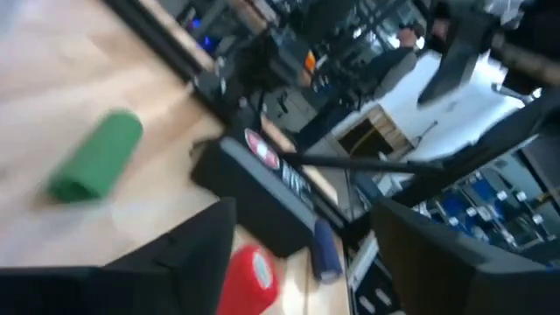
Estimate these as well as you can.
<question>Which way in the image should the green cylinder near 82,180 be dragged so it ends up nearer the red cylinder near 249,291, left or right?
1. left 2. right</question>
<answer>2</answer>
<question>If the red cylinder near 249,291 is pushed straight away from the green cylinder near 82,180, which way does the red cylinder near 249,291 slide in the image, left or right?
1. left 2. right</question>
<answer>2</answer>
